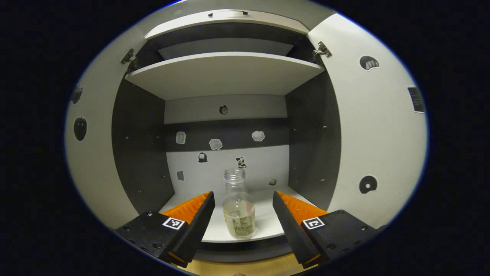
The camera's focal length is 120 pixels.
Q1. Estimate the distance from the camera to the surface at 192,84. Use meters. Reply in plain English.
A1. The camera sees the surface at 192,84 at a depth of 0.298 metres.

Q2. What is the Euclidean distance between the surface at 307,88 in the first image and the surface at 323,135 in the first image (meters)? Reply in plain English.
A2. The surface at 307,88 in the first image and the surface at 323,135 in the first image sit about 0.165 metres from each other.

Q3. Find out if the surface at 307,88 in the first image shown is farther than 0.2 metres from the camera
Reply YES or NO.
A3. YES.

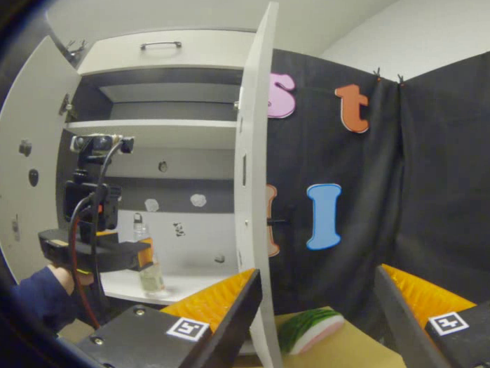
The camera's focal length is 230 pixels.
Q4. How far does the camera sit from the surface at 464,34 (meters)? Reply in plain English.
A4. Measured from the camera, the surface at 464,34 is 0.457 metres away.

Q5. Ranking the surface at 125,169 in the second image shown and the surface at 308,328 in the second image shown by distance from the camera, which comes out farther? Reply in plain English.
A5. As for the surface at 125,169 in the second image shown and the surface at 308,328 in the second image shown, the farther away is the surface at 125,169 in the second image shown.

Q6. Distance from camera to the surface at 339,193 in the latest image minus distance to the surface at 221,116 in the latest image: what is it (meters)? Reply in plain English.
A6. The depth of the surface at 339,193 in the latest image minus the depth of the surface at 221,116 in the latest image comes out to 0.119 metres.

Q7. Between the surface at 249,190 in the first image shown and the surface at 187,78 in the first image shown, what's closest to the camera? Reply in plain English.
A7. Looking at the surface at 249,190 in the first image shown and the surface at 187,78 in the first image shown, the camera sits closer to the surface at 187,78 in the first image shown.

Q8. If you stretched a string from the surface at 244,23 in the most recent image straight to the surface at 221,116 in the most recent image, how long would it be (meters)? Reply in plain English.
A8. The distance of the surface at 244,23 in the most recent image from the surface at 221,116 in the most recent image is about 1.392 metres.

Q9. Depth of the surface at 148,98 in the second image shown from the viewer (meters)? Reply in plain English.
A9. Looking through the camera, the surface at 148,98 in the second image shown is about 0.686 metres away.

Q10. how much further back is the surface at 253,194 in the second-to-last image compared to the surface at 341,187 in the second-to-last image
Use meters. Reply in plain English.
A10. The offset in depth of the surface at 253,194 in the second-to-last image relative to the surface at 341,187 in the second-to-last image is 0.255 metres.

